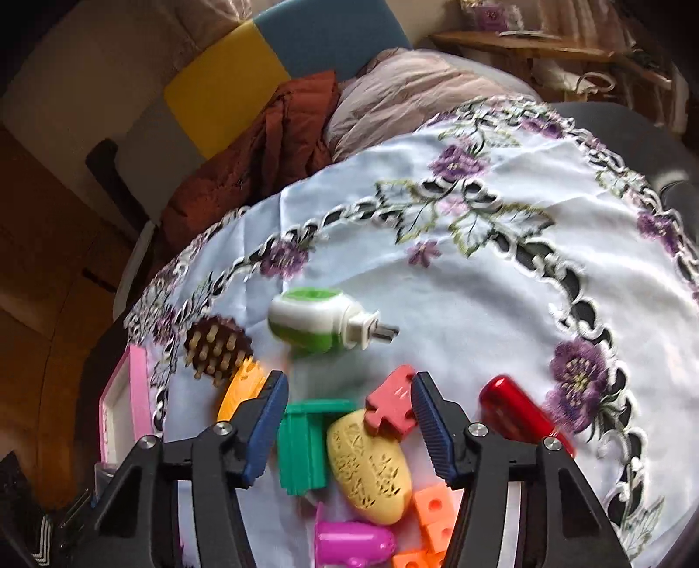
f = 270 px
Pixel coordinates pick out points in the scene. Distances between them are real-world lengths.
(1) distance from the point at (351, 519) to the point at (352, 359)? A rough figure will do.
Solution: 12 cm
(2) Tell me the distance from the viewpoint to the point at (351, 519). A rough figure will do.
Solution: 13 cm
(3) depth from camera for the point at (455, 495)
A rough figure will do.
Solution: 12 cm
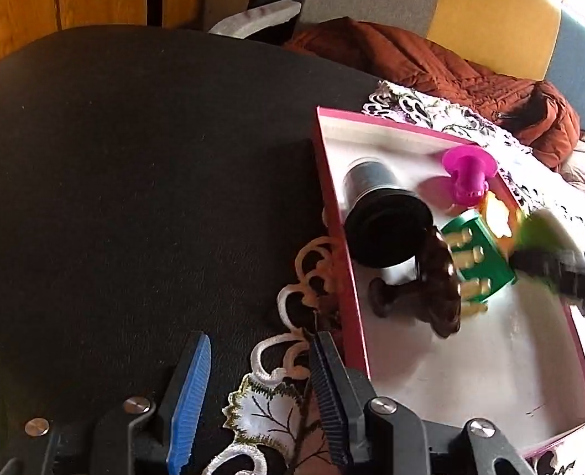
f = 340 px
(4) distance from the point at (503, 384) to the point at (123, 302)? A rough figure will do.
Solution: 25 cm
(5) Tell me the distance from the viewpoint to the point at (62, 348). A rough figure will do.
Solution: 15 cm
(6) depth from camera for the point at (9, 134)
A rough figure will do.
Solution: 26 cm
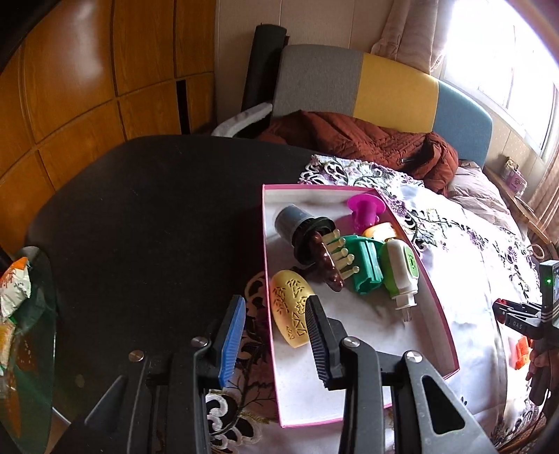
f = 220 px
(7) distance from the point at (130, 321) to the point at (205, 193)? A rough figure will do.
Solution: 23 cm
(8) Tell me the distance from the viewpoint to the point at (105, 163). A rough figure will do.
Solution: 45 cm
(9) depth from camera for the point at (205, 193)
A rough figure will do.
Solution: 34 cm
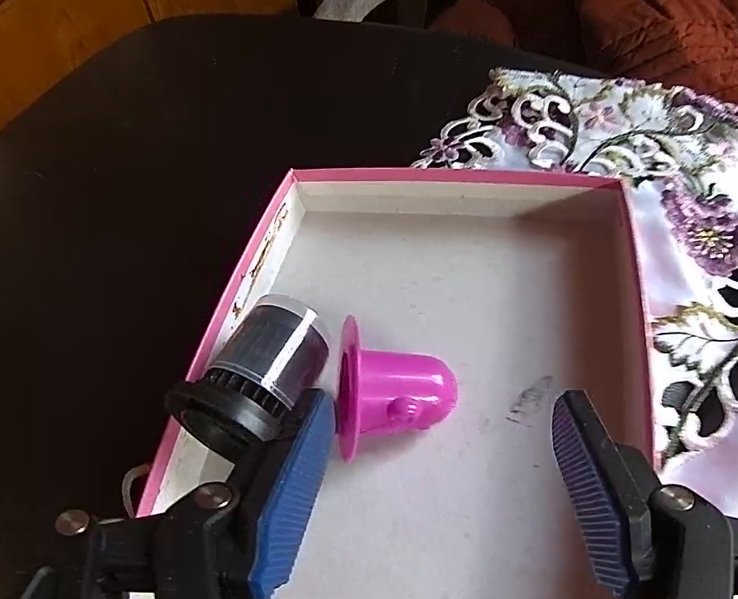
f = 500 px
(10) distance from the point at (576, 296) to the point at (338, 280)? A rough figure will do.
Solution: 12 cm
(11) Tell me the distance from the viewpoint to the point at (576, 296). A rough figure will do.
Solution: 22 cm
(12) depth from camera for the point at (610, 230)
A rough figure will do.
Solution: 23 cm
